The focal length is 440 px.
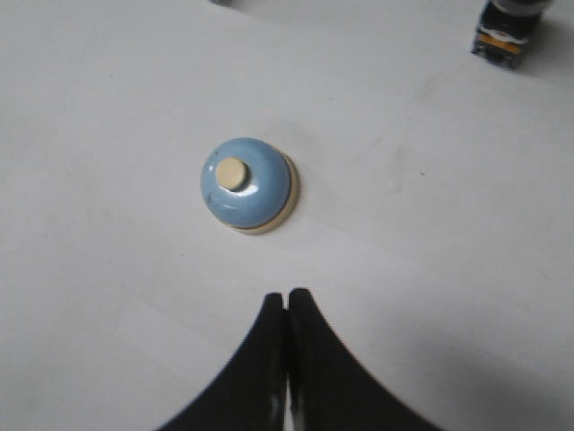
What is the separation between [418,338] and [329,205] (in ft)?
0.32

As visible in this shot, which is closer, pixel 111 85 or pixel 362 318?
pixel 362 318

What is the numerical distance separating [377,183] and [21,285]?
0.27 m

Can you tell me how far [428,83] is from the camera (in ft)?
0.97

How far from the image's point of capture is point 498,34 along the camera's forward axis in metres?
0.26

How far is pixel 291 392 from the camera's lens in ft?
0.33

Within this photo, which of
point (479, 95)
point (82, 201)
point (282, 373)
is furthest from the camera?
point (82, 201)

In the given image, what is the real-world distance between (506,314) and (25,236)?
1.111 ft

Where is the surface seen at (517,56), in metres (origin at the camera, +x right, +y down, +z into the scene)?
(0.144, -0.092, 0.275)

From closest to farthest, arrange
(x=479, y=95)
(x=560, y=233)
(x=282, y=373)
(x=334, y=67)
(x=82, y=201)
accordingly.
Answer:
(x=282, y=373) < (x=560, y=233) < (x=479, y=95) < (x=334, y=67) < (x=82, y=201)

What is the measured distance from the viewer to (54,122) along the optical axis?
0.35 m

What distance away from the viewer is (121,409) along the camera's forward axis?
0.30m

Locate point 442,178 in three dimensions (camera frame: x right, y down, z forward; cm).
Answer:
(10.1, -1.7, 28.2)

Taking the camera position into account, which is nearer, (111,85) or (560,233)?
(560,233)

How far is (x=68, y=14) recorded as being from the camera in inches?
14.55

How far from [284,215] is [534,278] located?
153 millimetres

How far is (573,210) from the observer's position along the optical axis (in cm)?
26.4

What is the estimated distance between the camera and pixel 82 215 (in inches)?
13.08

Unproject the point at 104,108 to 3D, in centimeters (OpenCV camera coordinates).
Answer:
(-14.0, -7.5, 34.6)

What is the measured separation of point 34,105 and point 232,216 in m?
0.21

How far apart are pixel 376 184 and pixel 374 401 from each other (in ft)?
0.76

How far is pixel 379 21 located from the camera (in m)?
0.31

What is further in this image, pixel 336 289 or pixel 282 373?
pixel 336 289
